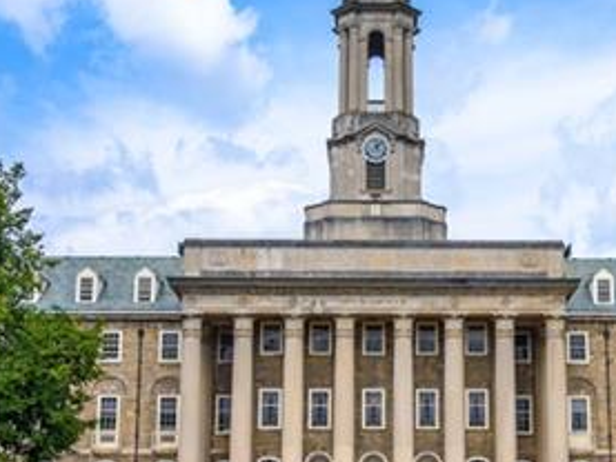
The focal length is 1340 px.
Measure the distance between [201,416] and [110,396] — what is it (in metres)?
7.97

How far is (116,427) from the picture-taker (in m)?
65.7

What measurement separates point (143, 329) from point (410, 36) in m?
20.0

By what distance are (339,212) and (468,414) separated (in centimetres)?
1154

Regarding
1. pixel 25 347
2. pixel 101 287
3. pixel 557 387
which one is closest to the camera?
pixel 25 347

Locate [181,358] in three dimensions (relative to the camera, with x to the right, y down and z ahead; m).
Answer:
(-5.90, 5.98, 63.25)

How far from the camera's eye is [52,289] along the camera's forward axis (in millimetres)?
70091

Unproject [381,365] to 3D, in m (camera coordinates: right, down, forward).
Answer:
(3.46, 6.33, 63.12)

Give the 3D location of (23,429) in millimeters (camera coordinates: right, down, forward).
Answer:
(-9184, 6440, 44063)

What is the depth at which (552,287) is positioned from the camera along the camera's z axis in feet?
193

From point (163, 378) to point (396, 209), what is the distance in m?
14.1

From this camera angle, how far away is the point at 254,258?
60246 millimetres

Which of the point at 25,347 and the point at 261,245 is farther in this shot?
the point at 261,245

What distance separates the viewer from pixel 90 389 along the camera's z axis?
65959mm

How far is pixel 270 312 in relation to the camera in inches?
2346

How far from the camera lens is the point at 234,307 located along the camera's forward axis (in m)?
59.6

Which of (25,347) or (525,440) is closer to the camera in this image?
(25,347)

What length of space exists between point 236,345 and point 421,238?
10.4m

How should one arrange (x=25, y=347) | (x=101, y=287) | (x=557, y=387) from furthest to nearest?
(x=101, y=287) > (x=557, y=387) > (x=25, y=347)

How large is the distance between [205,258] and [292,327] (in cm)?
498

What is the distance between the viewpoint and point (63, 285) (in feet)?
231

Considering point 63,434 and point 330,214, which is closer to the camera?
point 63,434

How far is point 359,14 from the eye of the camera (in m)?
68.4
